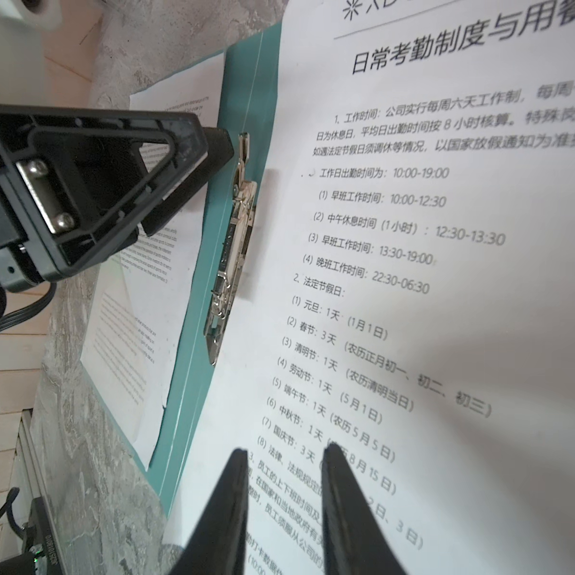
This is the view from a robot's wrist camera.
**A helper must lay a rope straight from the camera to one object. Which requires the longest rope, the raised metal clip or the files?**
The raised metal clip

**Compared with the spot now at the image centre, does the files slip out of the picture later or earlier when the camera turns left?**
Earlier

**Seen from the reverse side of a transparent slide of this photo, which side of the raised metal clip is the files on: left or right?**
Left

